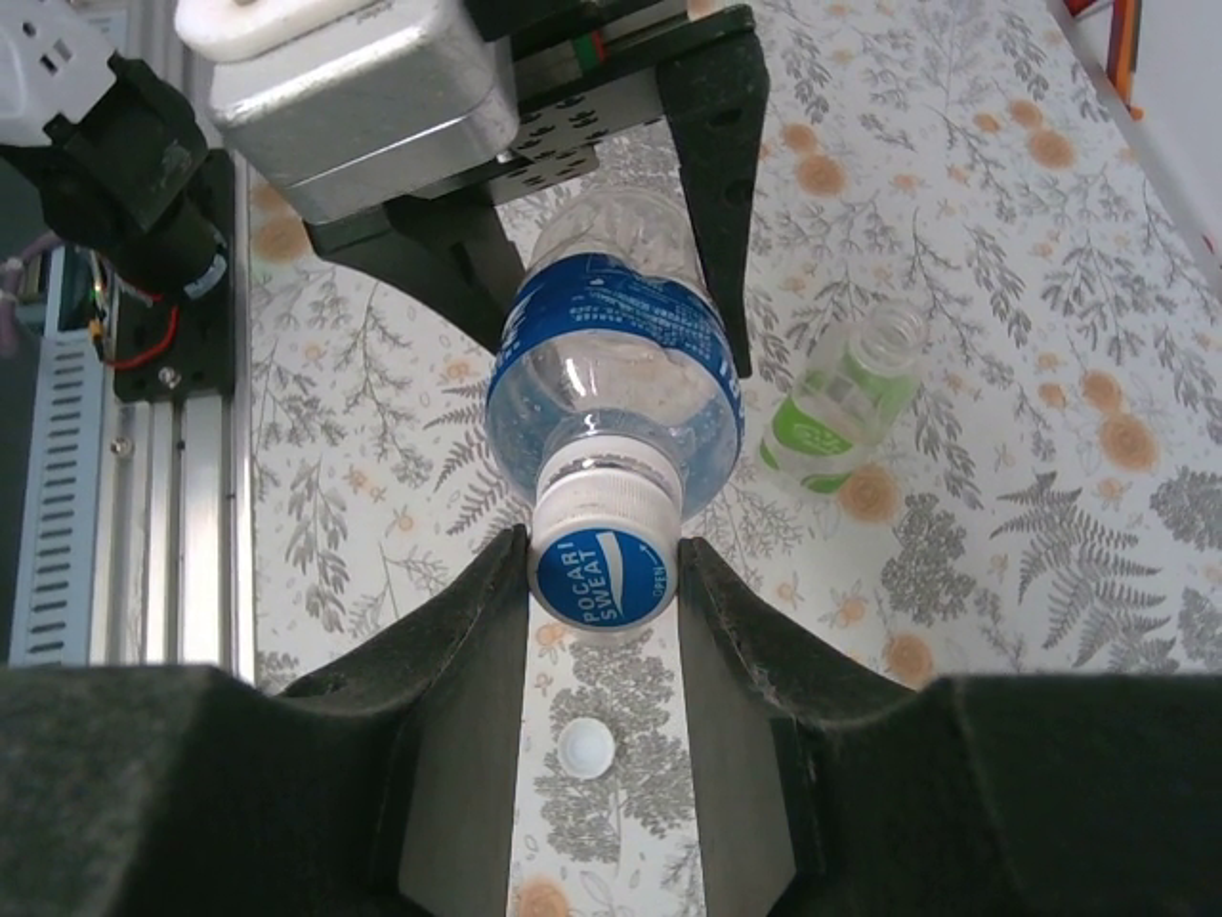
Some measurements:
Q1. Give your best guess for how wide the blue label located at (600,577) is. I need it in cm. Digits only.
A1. 2.4

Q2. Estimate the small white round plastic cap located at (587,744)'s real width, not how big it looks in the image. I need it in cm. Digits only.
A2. 3.0

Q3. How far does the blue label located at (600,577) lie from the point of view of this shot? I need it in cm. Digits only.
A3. 13.9

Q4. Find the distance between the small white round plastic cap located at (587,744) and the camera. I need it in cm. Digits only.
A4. 41.3

